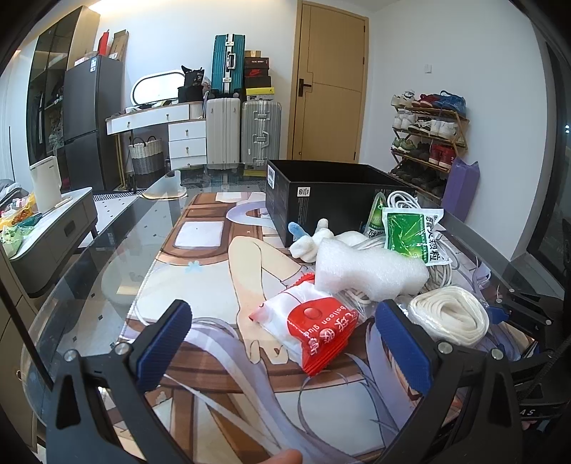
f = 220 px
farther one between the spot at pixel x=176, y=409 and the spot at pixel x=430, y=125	the spot at pixel x=430, y=125
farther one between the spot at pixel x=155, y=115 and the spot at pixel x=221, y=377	the spot at pixel x=155, y=115
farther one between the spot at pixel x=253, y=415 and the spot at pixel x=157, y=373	the spot at pixel x=253, y=415
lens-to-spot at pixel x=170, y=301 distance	159 mm
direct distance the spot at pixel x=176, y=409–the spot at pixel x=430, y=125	1830 mm
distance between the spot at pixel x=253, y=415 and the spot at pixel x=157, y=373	59 mm
